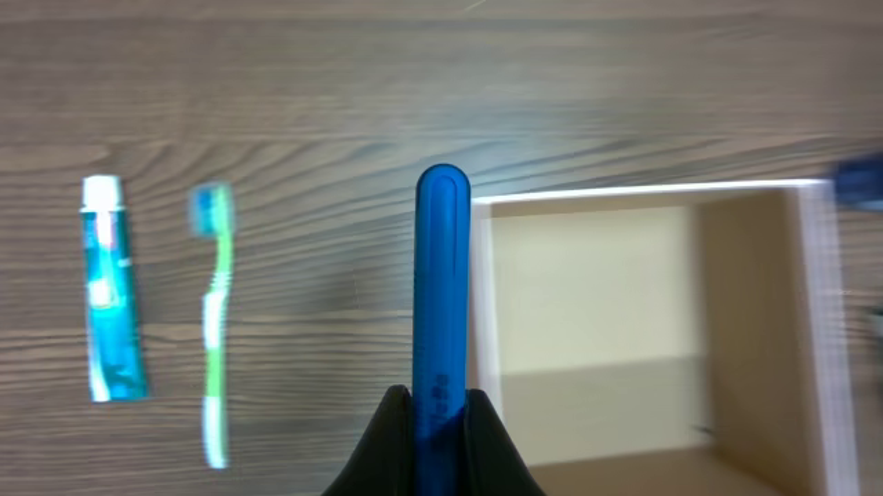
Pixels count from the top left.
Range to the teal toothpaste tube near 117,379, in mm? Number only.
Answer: 288
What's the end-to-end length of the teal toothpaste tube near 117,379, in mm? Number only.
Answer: 148
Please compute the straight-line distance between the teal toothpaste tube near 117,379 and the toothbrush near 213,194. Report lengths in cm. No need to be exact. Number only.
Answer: 13
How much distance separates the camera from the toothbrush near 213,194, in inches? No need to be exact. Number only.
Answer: 12
